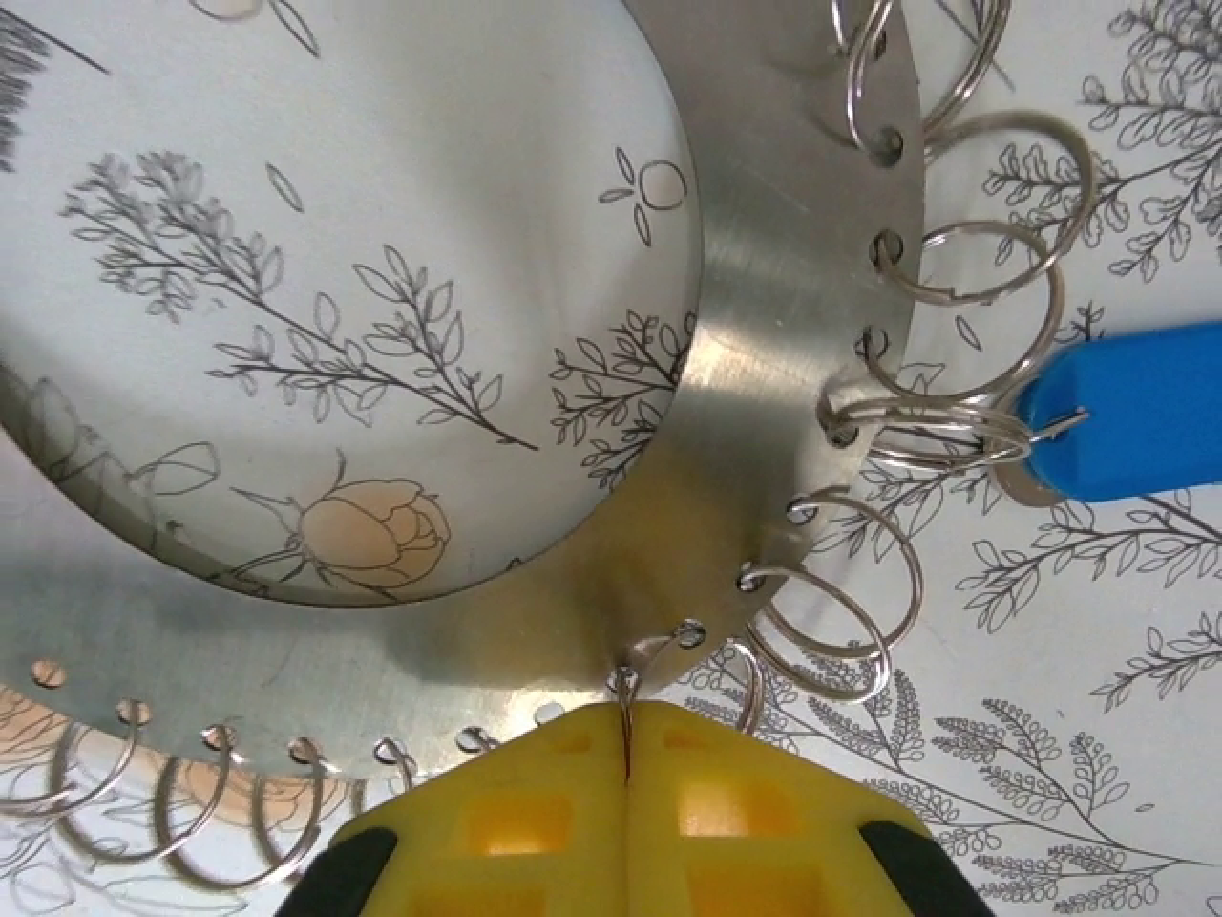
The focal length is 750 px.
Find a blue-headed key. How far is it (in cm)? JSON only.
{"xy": [1148, 390], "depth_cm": 9.8}
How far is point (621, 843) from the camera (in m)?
0.062
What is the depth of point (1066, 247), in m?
0.095
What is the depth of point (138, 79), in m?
0.081
